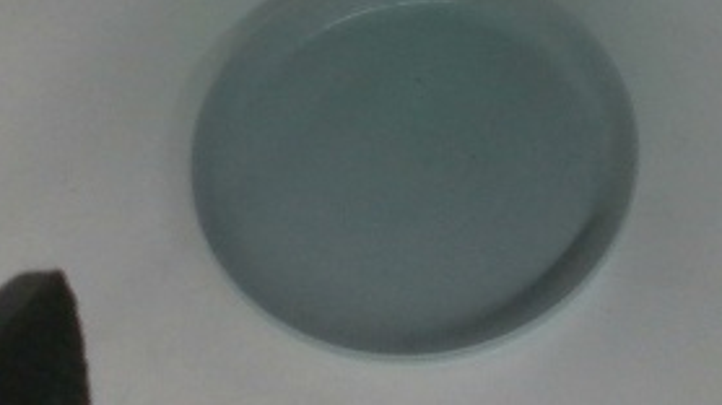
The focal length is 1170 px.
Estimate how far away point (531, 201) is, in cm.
50.1
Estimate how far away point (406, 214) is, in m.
0.502
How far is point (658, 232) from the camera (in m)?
0.494
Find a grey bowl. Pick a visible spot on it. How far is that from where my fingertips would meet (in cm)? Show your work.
Where the fingertips would meet: pixel (451, 353), depth: about 11.9 cm
Grey bowl: pixel (416, 138), depth: about 52.6 cm
Forward = object depth - fingertip depth = 52.6 - 11.9 = 40.7 cm
Right of the fingertips: about -0.2 cm
Down from the fingertips: about 1.0 cm
Distance = sqrt(forward^2 + right^2 + down^2) = sqrt(40.7^2 + (-0.2)^2 + 1.0^2) = 40.7 cm
